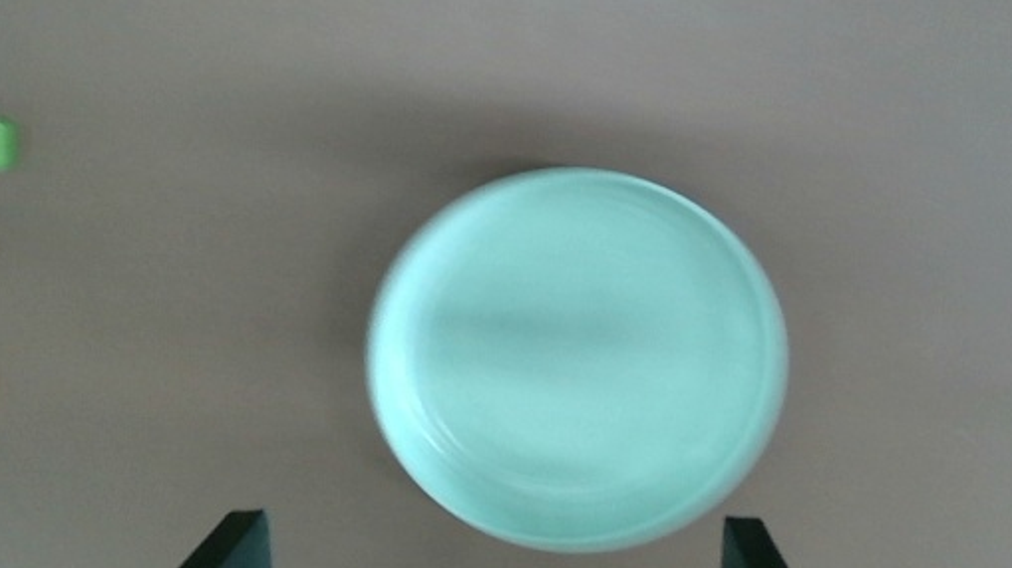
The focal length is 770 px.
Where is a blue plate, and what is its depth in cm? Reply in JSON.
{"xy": [577, 340], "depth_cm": 39.1}
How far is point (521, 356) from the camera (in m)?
0.392
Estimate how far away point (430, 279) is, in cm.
37.2
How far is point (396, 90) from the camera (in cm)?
36.1
